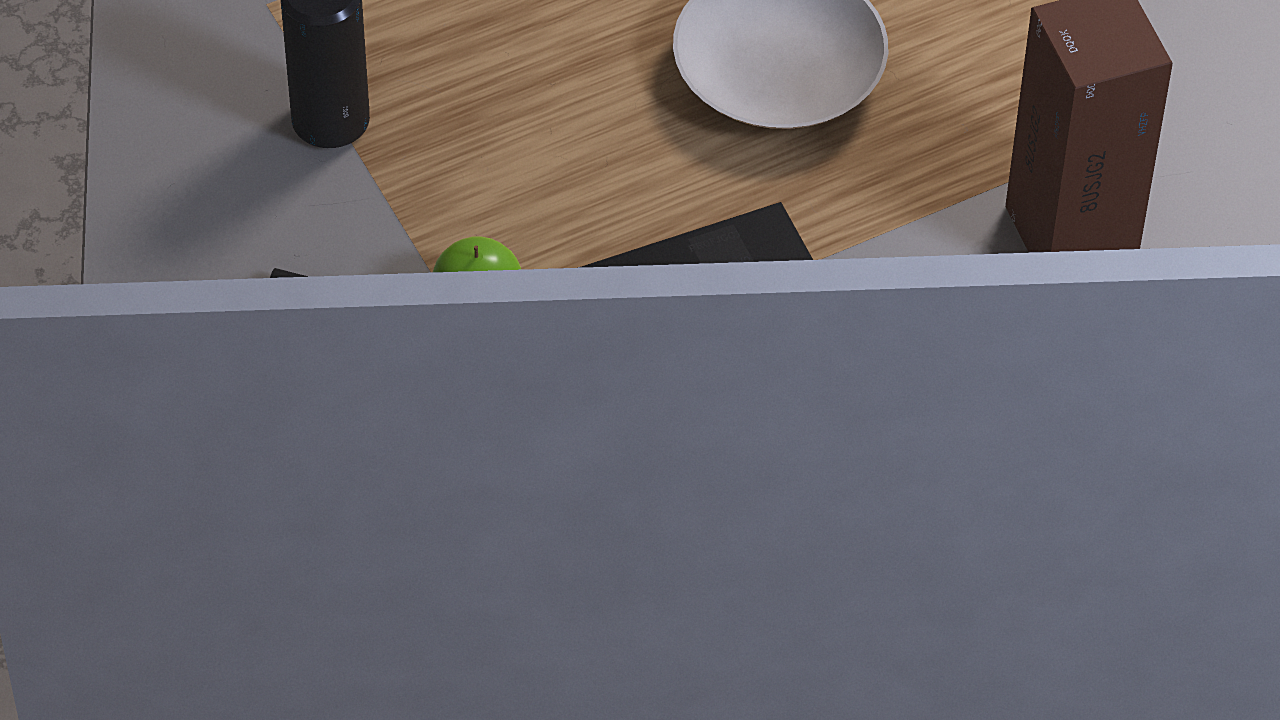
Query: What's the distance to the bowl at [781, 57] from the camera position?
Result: That's 2.84 m.
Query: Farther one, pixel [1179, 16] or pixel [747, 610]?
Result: Looks like pixel [1179, 16].
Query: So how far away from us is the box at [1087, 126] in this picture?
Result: Maybe 2.60 m.
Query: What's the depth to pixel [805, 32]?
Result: About 2.85 m from the camera.
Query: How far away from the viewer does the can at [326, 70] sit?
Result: Maybe 2.72 m.
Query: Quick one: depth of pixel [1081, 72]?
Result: 2.57 m, roughly.
